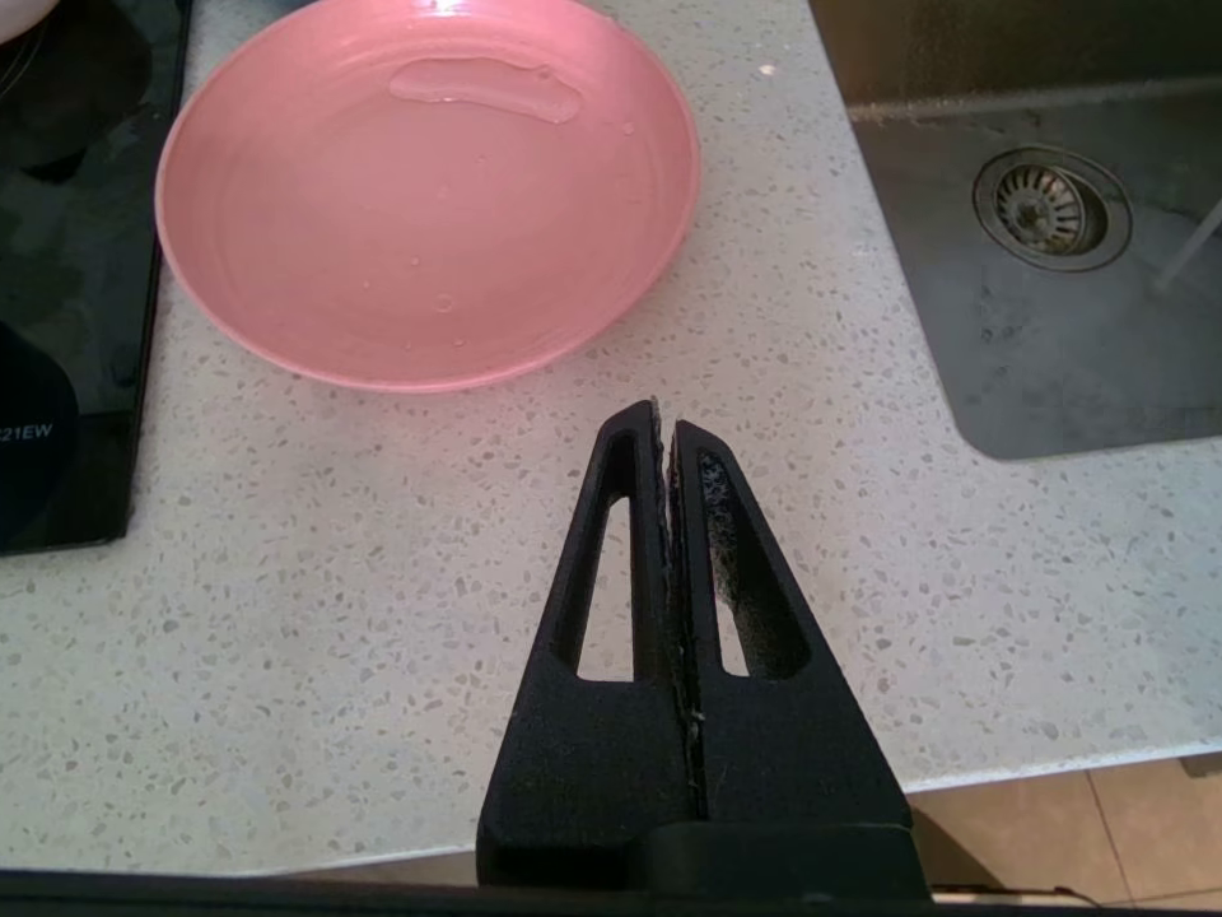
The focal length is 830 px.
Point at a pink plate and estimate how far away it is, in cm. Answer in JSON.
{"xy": [429, 176], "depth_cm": 35.0}
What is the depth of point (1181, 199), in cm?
60.9
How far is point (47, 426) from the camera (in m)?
0.29
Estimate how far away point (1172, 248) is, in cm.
59.2
